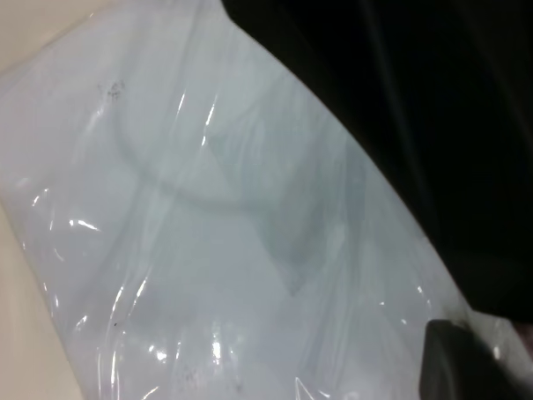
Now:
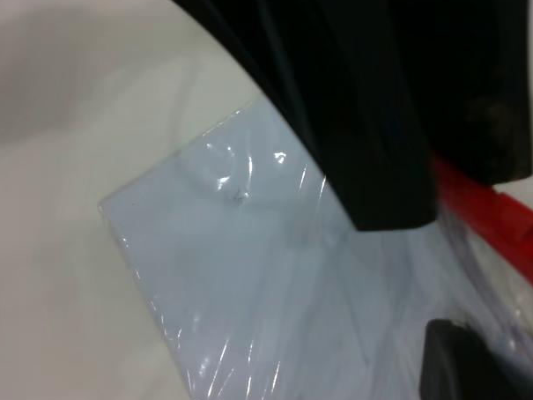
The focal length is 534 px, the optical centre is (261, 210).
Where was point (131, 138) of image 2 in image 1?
[65, 92]
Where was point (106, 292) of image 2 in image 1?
[39, 283]
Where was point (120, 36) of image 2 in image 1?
out of view
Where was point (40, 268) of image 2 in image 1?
out of view
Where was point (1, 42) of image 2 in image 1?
out of view
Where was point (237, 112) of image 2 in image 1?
[195, 58]
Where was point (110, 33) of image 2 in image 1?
out of view
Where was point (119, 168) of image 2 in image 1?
[51, 130]
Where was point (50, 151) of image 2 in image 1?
out of view
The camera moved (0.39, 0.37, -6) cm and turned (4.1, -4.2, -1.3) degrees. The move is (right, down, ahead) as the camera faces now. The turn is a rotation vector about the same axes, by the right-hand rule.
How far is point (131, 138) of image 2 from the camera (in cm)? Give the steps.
Same point in image 1: (65, 92)
Lens distortion: small
Corrected for the turn = (65, 92) rotated by (-4.1, 4.2, 1.3) degrees = (113, 130)
Parallax in x = 113 − 131 = -18 px
Pixels from centre = 113 − 261 = -148 px
Depth = (focal length × move right − pixels from centre × move ahead) ÷ parallax = (534 × 0.39 − (-148) × (-6)) ÷ (-18) = (208.26 − 888) ÷ (-18) = -679.74 ÷ (-18) = 37.8 cm
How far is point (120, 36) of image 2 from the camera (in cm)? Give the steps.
Same point in image 1: out of view, so can't triangulate
Depth by eye ≈ 41.9 cm
